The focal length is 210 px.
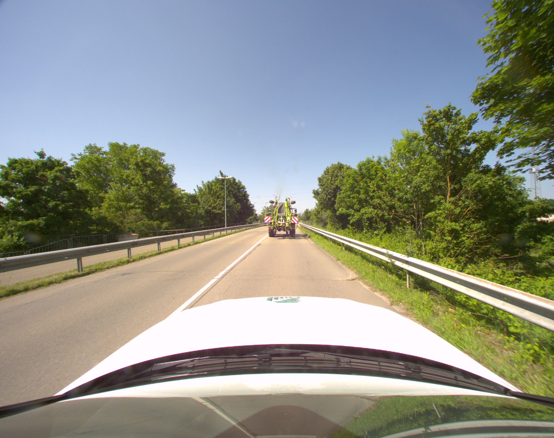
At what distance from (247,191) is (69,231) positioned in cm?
3855

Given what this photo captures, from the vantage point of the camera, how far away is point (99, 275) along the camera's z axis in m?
5.94

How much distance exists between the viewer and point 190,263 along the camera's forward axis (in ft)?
24.1

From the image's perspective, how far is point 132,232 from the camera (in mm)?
18833

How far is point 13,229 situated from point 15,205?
329cm

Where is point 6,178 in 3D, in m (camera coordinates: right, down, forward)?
(-17.43, -2.44, 13.16)

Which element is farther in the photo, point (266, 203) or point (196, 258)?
point (266, 203)

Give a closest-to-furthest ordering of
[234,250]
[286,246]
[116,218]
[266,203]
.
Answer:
[234,250] → [286,246] → [116,218] → [266,203]

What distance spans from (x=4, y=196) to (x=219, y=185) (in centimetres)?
3289

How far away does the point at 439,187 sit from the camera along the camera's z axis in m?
10.6

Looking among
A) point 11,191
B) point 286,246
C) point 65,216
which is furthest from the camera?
point 65,216

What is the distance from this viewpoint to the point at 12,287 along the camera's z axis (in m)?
5.26

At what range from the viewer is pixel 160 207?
2234 cm

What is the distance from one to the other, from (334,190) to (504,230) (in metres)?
16.1

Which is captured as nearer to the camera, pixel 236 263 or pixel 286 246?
pixel 236 263

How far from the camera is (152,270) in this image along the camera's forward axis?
6386mm

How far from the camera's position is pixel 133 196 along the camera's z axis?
22156 millimetres

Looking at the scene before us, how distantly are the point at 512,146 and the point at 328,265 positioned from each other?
5.04 meters

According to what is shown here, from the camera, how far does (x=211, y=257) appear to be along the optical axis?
8466 millimetres

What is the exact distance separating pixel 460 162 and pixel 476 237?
369 centimetres

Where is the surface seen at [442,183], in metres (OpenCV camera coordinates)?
(7.72, -1.61, 9.87)

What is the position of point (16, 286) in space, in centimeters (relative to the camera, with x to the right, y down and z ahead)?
(-647, 167, 507)

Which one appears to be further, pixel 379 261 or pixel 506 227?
pixel 506 227
